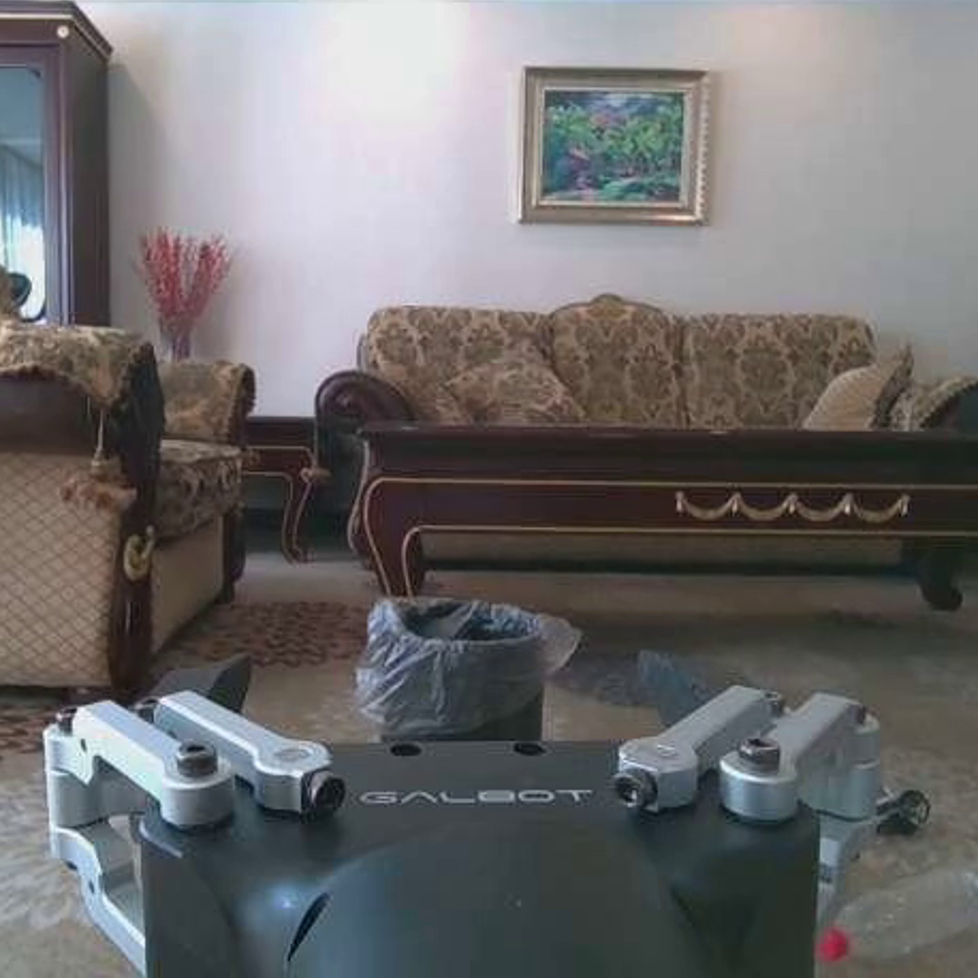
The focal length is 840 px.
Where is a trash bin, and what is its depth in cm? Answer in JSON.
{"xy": [451, 669], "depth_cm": 101.6}
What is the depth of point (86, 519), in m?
1.462
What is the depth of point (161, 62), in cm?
362.4
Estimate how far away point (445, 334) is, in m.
3.387
